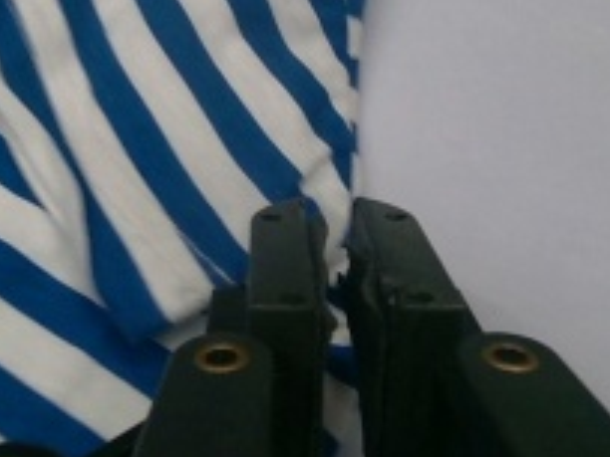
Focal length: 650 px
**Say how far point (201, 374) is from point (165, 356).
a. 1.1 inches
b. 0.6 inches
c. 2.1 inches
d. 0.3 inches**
c

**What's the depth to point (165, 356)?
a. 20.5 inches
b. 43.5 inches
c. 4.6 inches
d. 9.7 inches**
c

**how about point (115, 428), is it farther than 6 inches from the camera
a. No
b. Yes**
a

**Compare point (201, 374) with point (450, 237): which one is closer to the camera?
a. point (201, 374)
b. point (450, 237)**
a

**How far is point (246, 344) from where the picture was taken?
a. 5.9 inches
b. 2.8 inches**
b

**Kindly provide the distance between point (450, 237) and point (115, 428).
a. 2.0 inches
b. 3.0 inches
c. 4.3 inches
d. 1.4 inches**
b

